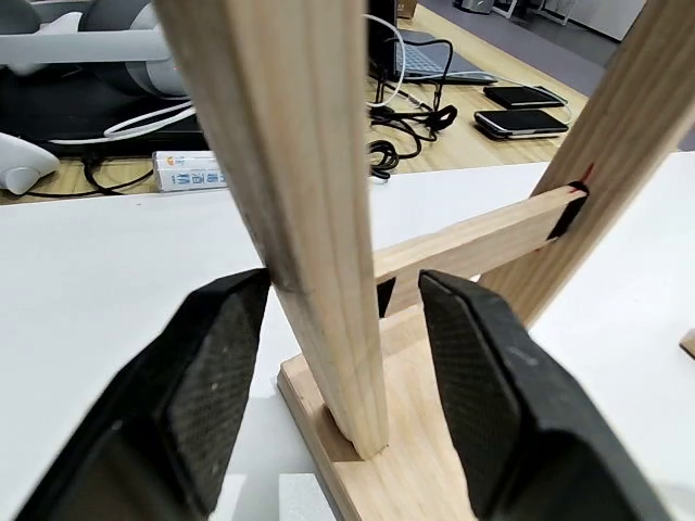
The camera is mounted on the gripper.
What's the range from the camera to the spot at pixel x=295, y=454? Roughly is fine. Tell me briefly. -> Its depth is about 186 mm.
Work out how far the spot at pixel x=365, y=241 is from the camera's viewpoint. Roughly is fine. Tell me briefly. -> Around 74 mm.
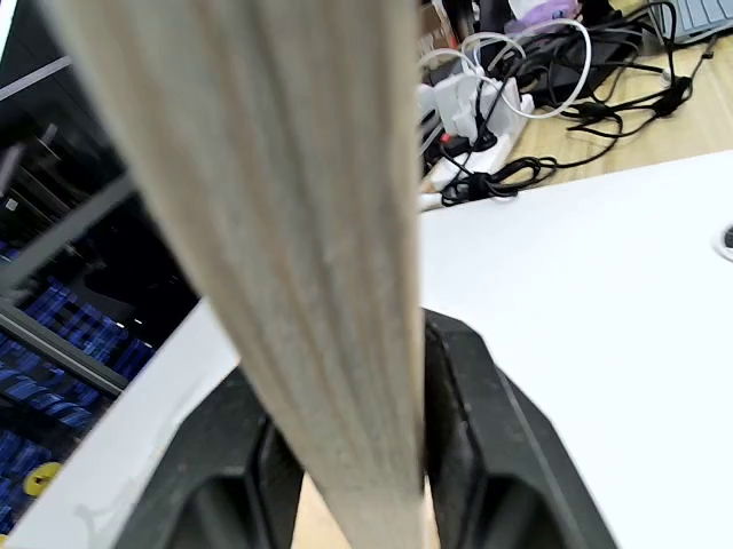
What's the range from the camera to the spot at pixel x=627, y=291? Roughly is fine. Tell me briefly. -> Its depth is about 269 mm.
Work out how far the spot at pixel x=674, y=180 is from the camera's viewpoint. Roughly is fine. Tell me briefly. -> Around 323 mm.
